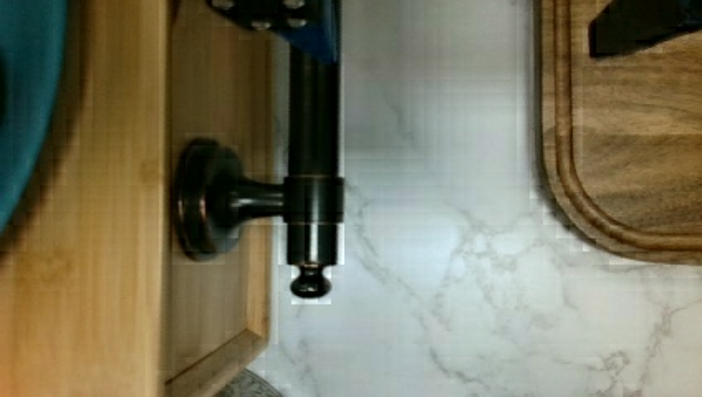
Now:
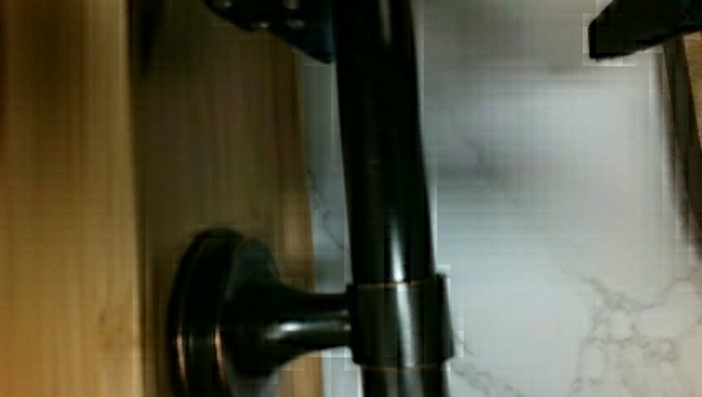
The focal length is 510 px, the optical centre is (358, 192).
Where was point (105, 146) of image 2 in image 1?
[151, 73]
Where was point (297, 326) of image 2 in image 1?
[251, 201]
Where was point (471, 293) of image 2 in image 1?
[381, 214]
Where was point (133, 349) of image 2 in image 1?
[159, 181]
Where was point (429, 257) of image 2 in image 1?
[336, 166]
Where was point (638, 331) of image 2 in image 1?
[491, 248]
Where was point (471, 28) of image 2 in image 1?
[402, 24]
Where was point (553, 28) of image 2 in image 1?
[460, 30]
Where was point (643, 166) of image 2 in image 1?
[508, 135]
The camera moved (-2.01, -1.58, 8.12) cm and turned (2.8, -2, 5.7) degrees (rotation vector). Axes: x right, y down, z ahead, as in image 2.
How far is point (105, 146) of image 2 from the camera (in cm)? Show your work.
Match in image 1: (151, 73)
Lens distortion: small
Corrected for the turn = (151, 73) rotated by (-2.8, 2, -5.7) degrees = (164, 120)
Shift in x = 164 - 105 = 59 px
Pixels from centre = 164 - 358 = -194 px
Depth = (focal length * move right - pixels from centre * move ahead) / shift = (510 * (-2.01) - (-194) * 8.12) / 59 = (-1025.1 - (-1575.28)) / 59 = 550.18 / 59 = 9.3 cm
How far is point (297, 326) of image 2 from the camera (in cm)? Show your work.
Match in image 1: (251, 201)
Lens distortion: small
Corrected for the turn = (251, 201) rotated by (-2.8, 2, -5.7) degrees = (272, 235)
Shift in y = 235 - 326 = -91 px
Pixels from centre = 235 - 192 = 43 px
Depth = (focal length * move down - pixels from centre * move ahead) / shift = (510 * (-1.58) - 43 * 8.12) / (-91) = (-805.8 - 349.16) / (-91) = -1154.96 / (-91) = 12.7 cm
